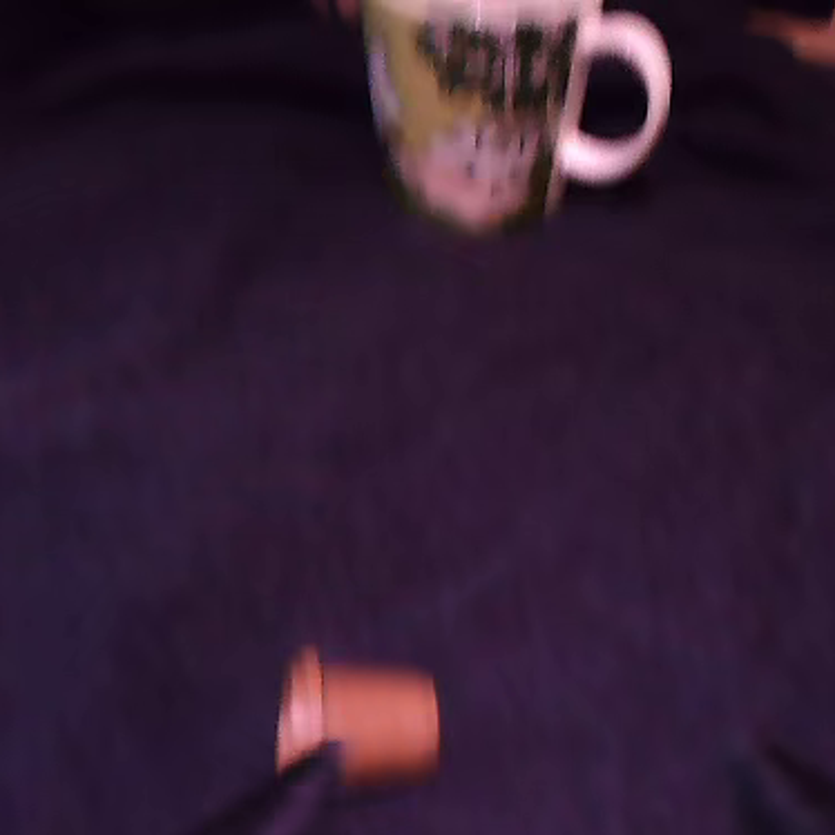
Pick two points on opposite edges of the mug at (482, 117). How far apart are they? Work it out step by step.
True size ~ 9.9 cm
Edges: (376, 117), (666, 117)
Size in the image = 666 - 376 = 290 px
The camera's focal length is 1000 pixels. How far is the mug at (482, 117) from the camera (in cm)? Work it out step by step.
Depth = focal length * true size / size in the image = 1000 * 9.9 / 290 = 34.1 cm
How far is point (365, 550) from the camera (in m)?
0.269
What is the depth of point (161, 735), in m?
0.233
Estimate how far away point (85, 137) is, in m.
0.373
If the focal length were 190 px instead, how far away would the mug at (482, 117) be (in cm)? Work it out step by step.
Depth = focal length * true size / size in the image = 190 * 9.9 / 290 = 6.5 cm
